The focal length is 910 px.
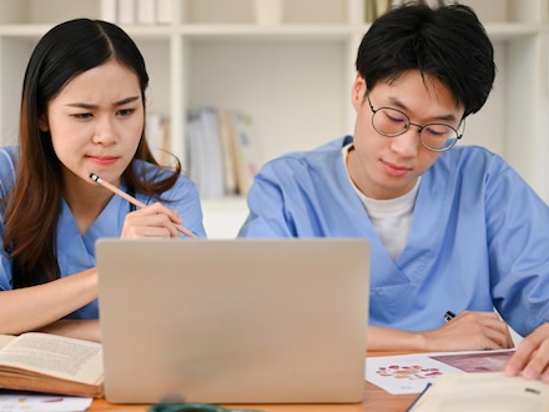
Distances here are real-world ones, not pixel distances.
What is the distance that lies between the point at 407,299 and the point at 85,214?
26.4 inches

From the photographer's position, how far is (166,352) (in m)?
1.12

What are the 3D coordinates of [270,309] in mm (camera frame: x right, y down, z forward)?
(-5, 124, 1102)

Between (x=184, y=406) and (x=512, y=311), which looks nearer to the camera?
(x=184, y=406)

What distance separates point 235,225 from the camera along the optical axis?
2783 mm

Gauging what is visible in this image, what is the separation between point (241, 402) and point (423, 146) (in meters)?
0.72

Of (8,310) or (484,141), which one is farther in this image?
(484,141)

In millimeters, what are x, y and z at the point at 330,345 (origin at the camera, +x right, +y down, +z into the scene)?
(69, 172, 1133)

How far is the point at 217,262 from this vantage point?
1.08 m

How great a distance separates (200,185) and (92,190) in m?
1.01

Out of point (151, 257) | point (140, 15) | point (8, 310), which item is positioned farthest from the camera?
point (140, 15)

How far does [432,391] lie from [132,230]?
1.78ft

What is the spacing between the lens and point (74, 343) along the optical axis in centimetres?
140

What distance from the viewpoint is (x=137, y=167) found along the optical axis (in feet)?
6.12

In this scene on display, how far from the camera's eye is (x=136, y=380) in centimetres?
115

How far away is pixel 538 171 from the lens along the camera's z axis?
2.74 meters

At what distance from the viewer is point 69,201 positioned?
184 centimetres

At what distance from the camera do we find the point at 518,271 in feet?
5.92

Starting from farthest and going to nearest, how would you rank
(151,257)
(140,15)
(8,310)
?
1. (140,15)
2. (8,310)
3. (151,257)

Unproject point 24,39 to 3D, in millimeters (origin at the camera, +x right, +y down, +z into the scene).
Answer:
(-796, -530, 2862)

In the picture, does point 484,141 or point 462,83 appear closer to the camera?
point 462,83

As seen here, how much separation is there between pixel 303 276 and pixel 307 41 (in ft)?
6.56

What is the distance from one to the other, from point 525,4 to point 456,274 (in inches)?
50.6
